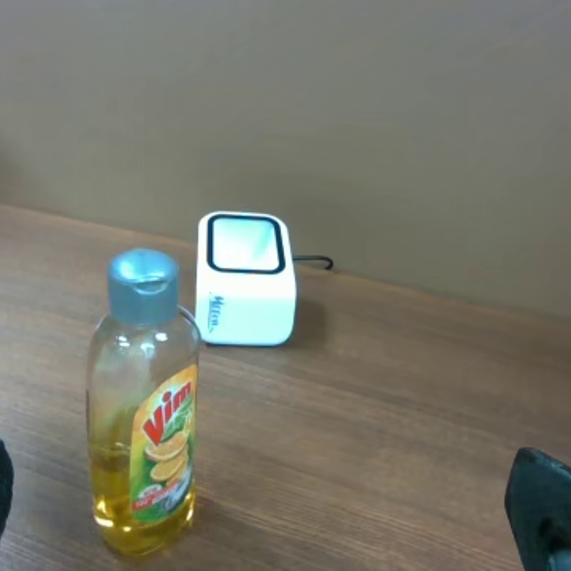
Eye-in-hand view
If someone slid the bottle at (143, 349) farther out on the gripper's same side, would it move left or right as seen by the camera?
Left

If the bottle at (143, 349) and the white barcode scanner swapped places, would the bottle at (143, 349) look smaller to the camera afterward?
Yes

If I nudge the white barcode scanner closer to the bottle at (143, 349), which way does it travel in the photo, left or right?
Left

